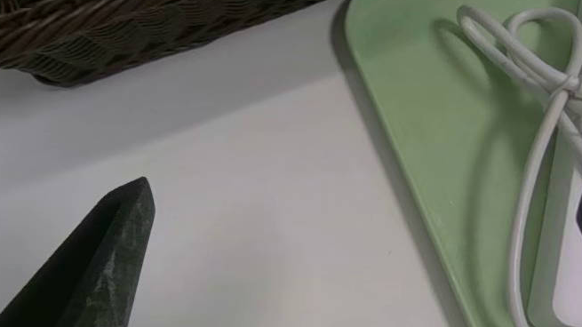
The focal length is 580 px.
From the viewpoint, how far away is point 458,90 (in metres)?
0.32

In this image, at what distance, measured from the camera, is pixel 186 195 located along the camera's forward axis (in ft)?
1.04

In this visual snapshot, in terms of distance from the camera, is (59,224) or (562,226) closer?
(562,226)

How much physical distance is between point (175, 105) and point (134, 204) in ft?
0.76

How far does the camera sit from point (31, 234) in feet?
1.04

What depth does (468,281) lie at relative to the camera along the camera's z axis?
0.28 meters

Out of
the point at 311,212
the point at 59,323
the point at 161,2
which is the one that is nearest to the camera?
the point at 59,323

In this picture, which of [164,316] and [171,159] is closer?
[164,316]

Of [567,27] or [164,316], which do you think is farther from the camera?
[567,27]

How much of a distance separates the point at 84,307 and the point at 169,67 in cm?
27.7

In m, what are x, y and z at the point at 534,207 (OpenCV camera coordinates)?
(0.128, 0.023, 0.294)

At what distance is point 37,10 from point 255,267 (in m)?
0.15

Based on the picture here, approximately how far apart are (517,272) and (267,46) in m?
0.19

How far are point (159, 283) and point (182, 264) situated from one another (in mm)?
16

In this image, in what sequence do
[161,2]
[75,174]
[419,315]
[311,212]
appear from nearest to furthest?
[161,2] < [419,315] < [311,212] < [75,174]

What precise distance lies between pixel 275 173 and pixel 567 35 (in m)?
0.18

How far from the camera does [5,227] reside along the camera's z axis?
12.62 inches

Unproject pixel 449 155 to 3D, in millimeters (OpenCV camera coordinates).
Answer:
(86, -4, 309)

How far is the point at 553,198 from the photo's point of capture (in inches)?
11.05

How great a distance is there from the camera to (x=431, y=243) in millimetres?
295

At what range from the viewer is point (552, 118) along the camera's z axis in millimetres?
271

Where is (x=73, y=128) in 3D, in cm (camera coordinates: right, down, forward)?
(-12.5, -1.9, 33.9)

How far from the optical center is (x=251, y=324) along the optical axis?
288 millimetres
